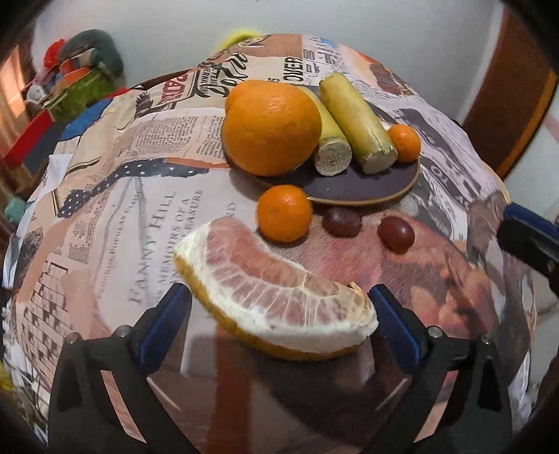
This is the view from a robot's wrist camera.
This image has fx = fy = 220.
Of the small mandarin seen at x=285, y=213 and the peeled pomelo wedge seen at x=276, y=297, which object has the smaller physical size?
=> the small mandarin
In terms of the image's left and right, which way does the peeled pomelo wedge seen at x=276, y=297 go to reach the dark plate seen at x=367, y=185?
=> right
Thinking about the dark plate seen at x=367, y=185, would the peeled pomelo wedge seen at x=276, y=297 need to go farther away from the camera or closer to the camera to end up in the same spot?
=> farther
